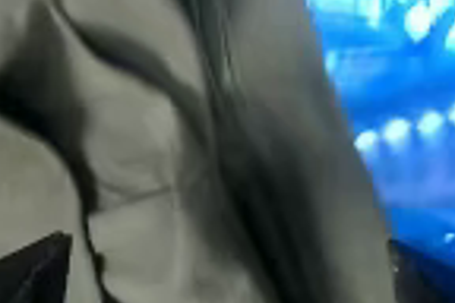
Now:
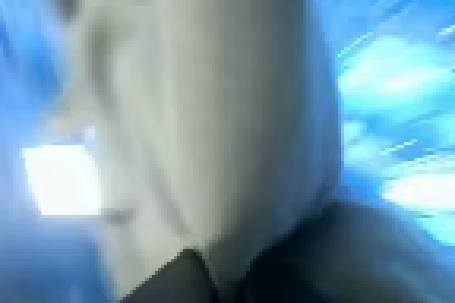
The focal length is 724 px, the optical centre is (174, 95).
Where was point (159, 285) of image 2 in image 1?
on the gripper
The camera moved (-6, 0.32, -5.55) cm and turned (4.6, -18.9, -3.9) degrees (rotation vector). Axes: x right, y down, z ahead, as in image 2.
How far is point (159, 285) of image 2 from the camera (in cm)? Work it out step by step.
Match in image 1: it moves with the camera, so can't triangulate
Depth ≈ 12.9 cm
